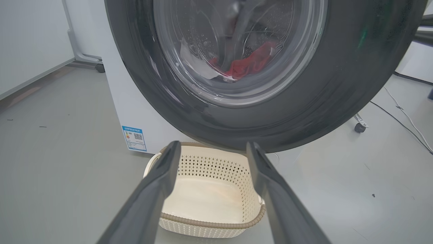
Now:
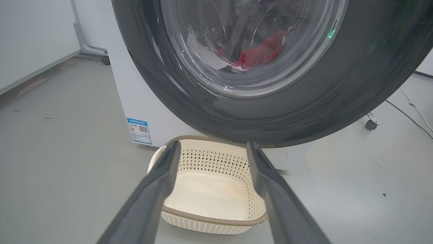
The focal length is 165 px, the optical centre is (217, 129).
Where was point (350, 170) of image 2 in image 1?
[341, 173]
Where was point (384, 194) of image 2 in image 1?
[373, 195]
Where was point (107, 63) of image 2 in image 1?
[102, 71]
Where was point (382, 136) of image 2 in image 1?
[371, 138]
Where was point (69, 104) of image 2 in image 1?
[63, 112]
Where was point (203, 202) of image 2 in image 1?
[198, 207]
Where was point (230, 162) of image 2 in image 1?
[224, 167]
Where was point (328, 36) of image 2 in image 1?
[311, 48]
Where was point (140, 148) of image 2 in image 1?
[135, 155]
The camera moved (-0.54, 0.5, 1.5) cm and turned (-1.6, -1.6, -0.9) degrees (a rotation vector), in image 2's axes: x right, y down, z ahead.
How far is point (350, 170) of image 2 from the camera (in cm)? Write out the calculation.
Same point in image 1: (341, 173)
Lens distortion: small
Corrected for the turn = (341, 173) rotated by (1.6, 1.6, 0.9) degrees = (347, 171)
Parallax in x = 347 - 350 = -3 px, too small to triangulate
Estimated depth ≈ 64.0 cm
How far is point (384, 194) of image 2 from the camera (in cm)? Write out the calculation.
Same point in image 1: (373, 195)
Lens distortion: too large to triangulate
Estimated depth ≈ 56.9 cm
